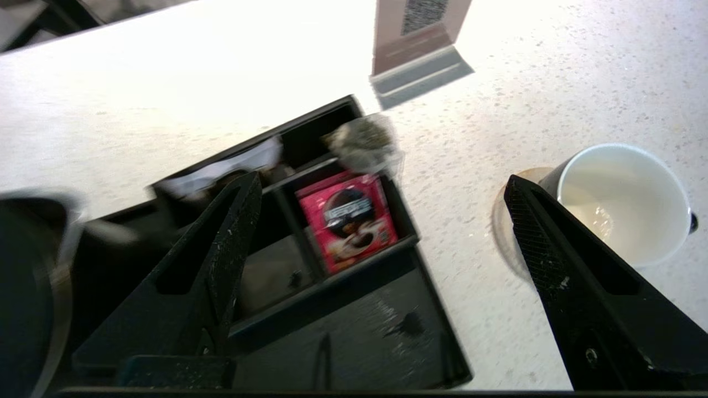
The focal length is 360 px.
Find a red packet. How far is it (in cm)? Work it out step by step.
Location: (345, 209)
Edges: (313, 233), (385, 202)
Size in the image = sqrt((385 - 313)^2 + (233 - 202)^2) = 78 px
Physical size: about 6.3 cm
Depth = focal length * physical size / size in the image = 360 * 6.3 / 78 = 29.1 cm
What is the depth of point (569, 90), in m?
0.375
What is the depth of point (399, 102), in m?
0.369
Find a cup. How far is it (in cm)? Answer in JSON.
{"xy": [613, 184], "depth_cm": 27.5}
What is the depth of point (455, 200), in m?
0.346
